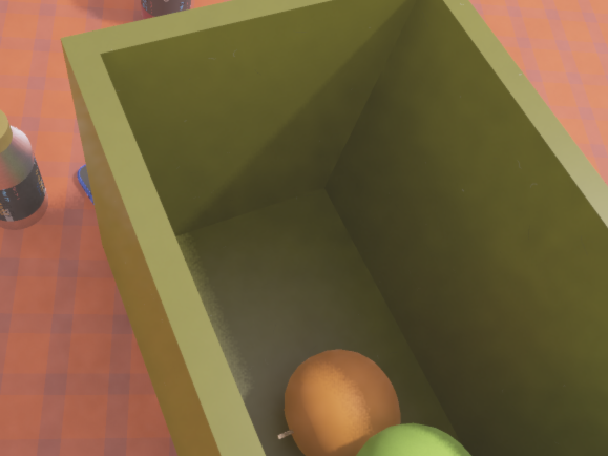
**Question:** What's the length of the vector from the bottle at (x=1, y=168) to the spot at pixel (x=285, y=200)? In cm, please. Return JSON.
**Answer:** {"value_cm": 21.8}

**Question:** camera to the spot at pixel (x=388, y=314) distance pls
In cm, please. Return JSON.
**Answer:** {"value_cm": 47.0}

**Question:** Which sits further from the lens, the spot at pixel (x=398, y=368) or the bottle at (x=1, y=168)? Return JSON.
**Answer:** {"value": "spot at pixel (x=398, y=368)"}

**Question:** Would the spot at pixel (x=355, y=206) be more than 30 cm from the camera in this shot? Return JSON.
**Answer:** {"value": true}

**Question:** Distance, the spot at pixel (x=239, y=289) to the spot at pixel (x=388, y=314)? In cm, please. Return JSON.
**Answer:** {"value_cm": 11.5}

**Question:** The spot at pixel (x=285, y=200) is how far from the camera? In cm, please. Return JSON.
**Answer:** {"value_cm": 49.4}

